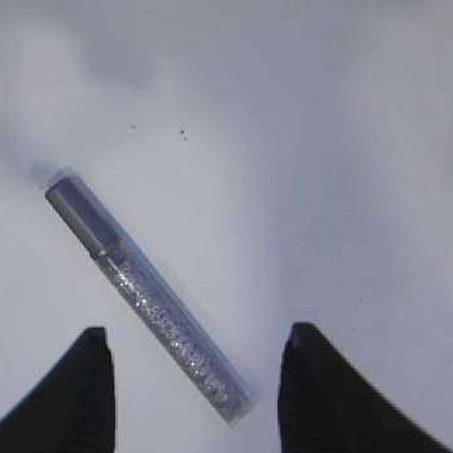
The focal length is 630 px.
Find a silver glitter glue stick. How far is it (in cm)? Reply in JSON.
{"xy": [111, 248], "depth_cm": 24.5}
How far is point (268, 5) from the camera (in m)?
0.24
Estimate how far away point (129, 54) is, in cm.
23.7
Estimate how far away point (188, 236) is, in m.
0.26
